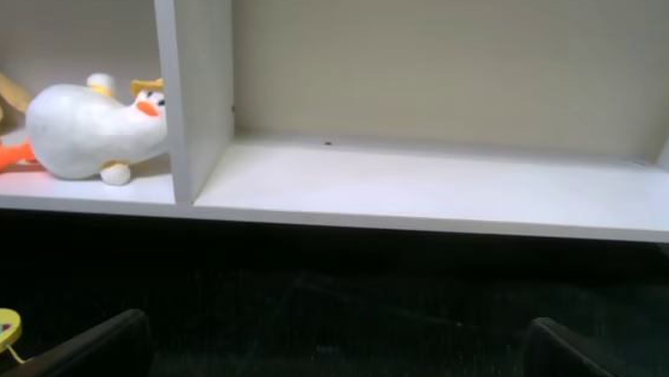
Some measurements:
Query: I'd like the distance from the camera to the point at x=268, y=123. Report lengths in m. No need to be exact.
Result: approximately 0.51 m
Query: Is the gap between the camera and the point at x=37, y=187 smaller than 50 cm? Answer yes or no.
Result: yes
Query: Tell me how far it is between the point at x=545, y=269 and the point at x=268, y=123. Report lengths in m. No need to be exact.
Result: approximately 0.38 m
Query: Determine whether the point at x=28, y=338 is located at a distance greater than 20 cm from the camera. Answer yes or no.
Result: yes
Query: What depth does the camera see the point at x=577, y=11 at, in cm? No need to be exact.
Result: approximately 46 cm
